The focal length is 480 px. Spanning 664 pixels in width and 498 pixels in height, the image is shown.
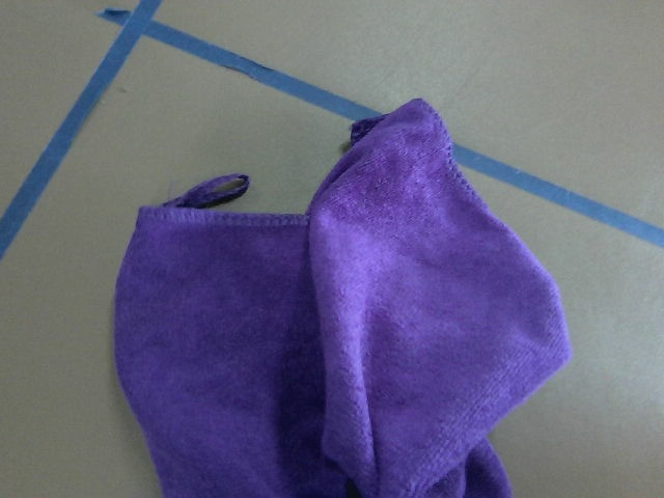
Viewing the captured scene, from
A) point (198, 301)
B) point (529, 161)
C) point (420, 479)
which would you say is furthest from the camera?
point (529, 161)

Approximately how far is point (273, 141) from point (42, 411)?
153 mm

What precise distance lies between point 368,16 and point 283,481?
235 mm

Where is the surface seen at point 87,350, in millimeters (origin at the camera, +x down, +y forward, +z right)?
(43, 199, -102)

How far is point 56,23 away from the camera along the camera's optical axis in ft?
0.779

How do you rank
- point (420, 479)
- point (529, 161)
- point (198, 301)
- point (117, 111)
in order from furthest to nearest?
point (529, 161) > point (117, 111) > point (198, 301) > point (420, 479)

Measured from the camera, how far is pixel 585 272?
0.241m

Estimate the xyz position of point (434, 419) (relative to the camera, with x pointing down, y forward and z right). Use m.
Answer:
(0.063, 0.174, 0.037)

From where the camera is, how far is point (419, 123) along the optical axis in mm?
226

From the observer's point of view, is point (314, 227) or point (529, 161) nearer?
point (314, 227)

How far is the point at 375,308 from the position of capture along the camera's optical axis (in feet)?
0.663

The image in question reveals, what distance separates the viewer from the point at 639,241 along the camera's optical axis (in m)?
0.250

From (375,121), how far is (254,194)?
7.3 cm

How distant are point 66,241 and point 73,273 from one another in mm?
15

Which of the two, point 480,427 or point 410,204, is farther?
point 410,204

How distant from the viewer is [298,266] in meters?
0.214

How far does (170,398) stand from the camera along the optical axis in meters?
0.189

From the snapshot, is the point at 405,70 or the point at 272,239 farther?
the point at 405,70

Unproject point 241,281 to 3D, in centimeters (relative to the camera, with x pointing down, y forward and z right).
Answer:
(1.5, 20.9, -4.0)

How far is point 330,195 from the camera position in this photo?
0.695 feet

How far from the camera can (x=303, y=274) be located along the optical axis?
0.213m

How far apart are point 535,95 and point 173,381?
0.235 meters

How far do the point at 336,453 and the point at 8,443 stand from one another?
12.9cm
